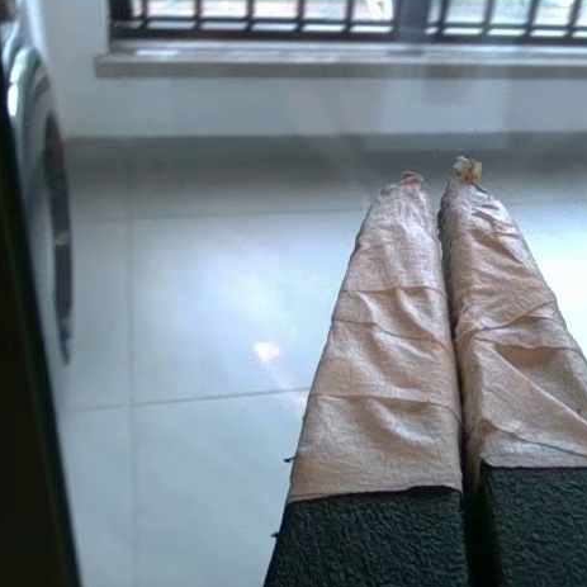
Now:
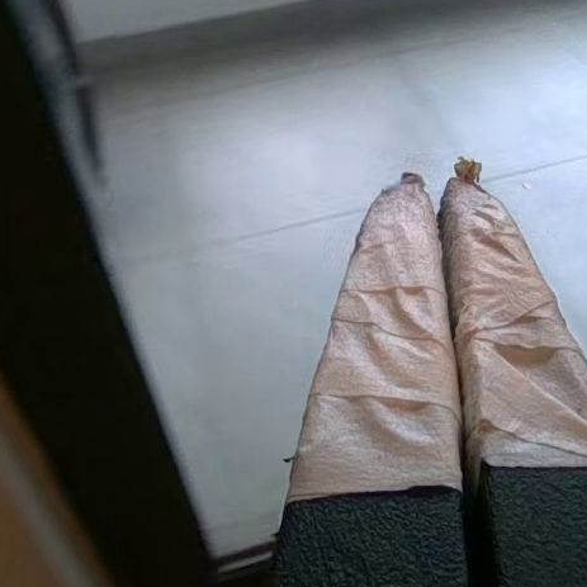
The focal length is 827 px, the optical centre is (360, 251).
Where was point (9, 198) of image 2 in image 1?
out of view
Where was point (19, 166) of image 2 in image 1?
out of view
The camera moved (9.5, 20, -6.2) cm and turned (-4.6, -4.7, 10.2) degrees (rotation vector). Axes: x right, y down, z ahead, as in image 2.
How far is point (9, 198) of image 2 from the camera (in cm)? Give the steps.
Same point in image 1: out of view, so can't triangulate
Depth by eye ≈ 64.9 cm
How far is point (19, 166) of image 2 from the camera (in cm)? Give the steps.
Same point in image 1: out of view, so can't triangulate
Depth by eye ≈ 63.4 cm
